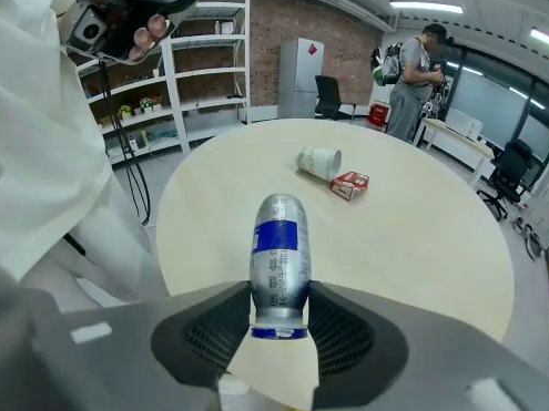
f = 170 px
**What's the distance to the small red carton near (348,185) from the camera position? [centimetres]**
34.0 centimetres

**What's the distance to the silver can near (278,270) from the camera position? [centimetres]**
10.9 centimetres

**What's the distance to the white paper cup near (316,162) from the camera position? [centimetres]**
35.5 centimetres

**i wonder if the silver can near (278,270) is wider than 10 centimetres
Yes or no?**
No

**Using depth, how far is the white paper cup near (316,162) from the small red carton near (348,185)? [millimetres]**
85 millimetres

